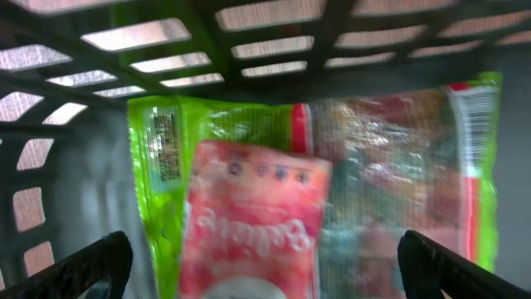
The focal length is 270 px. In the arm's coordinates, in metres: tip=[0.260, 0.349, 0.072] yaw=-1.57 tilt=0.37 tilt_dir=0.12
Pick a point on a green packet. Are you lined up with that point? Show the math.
Green packet: pixel (262, 121)
Where the gripper would land: (264, 236)
Error right in the image ≈ -0.003 m
Error up in the image ≈ 0.044 m
Image right, in the arm's axes = (cos(yaw), sin(yaw)) = (cos(-1.57), sin(-1.57)) = (0.001, -1.000)
Image up, in the arm's axes = (-sin(yaw), cos(yaw)) = (1.000, 0.001)
Move = error right × image right + error up × image up = -0.003 × (0.001, -1.000) + 0.044 × (1.000, 0.001) = (0.044, 0.003) m
Goal = tip + move = (0.260, 0.349) + (0.044, 0.003) = (0.304, 0.352) m
Distance to move = √(0.044² + 0.003²) = 0.044 m
Lined up (within 0.02 m)? 0.044 ≥ 0.02, so no
